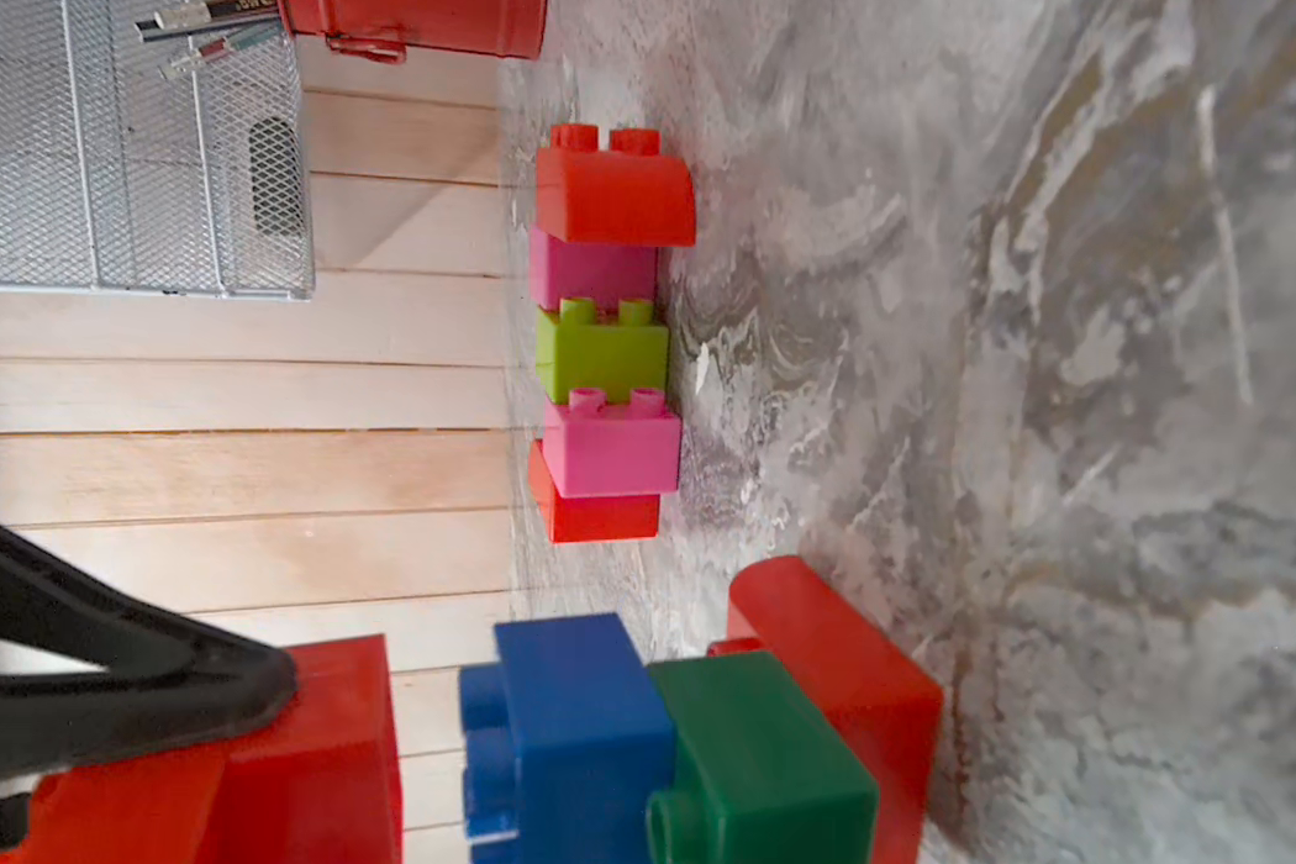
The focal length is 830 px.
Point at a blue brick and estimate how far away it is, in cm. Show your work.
Pixel: (565, 721)
Endpoints: (466, 797), (666, 786)
Span in pixels = √((666 − 466)² + (797 − 786)²) = 200 px
Real span ≈ 2.4 cm
Depth = focal length × real span / span in pixels = 830 × 2.4 / 200 = 10.0 cm
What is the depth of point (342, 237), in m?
0.61
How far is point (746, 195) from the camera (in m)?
0.17
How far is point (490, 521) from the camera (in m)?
0.70
